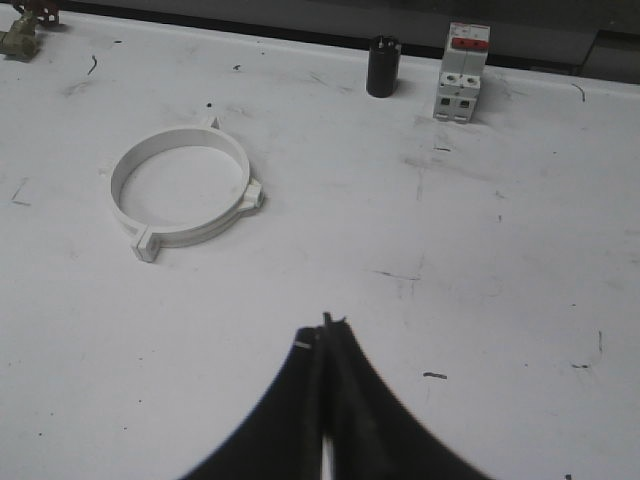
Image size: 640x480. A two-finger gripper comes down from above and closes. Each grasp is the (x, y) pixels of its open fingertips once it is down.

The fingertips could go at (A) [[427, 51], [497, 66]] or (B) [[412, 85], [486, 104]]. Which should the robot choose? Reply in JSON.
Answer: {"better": "A", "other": "misses"}

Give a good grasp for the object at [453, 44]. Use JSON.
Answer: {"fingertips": [[431, 61], [493, 69]]}

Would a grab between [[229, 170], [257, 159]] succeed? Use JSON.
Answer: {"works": true}

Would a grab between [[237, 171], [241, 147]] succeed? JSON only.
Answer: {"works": false, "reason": "finger_hits_object"}

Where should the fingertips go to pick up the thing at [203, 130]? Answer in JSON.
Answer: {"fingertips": [[100, 218], [136, 204]]}

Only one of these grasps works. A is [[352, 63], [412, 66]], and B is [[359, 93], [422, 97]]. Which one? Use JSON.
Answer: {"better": "A", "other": "misses"}

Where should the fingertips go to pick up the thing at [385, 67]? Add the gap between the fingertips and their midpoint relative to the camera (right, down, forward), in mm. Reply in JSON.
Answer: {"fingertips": [[357, 70], [408, 74]], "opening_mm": 51, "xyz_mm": [65, -154, 489]}

